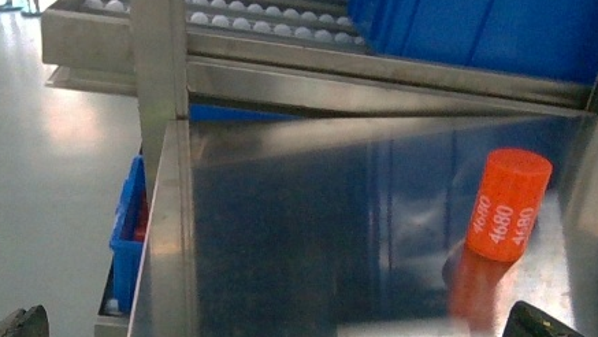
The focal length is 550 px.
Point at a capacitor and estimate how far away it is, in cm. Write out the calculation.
Position in the image: (509, 206)
Edge pixels: (490, 259), (524, 150)
Size in pixels = sqrt((524 - 490)^2 + (259 - 150)^2) = 114 px
True size: about 9.3 cm
Distance = focal length * true size / size in pixels = 550 * 9.3 / 114 = 44.9 cm
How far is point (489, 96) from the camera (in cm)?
76.7
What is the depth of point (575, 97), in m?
0.775
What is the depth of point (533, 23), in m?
0.770
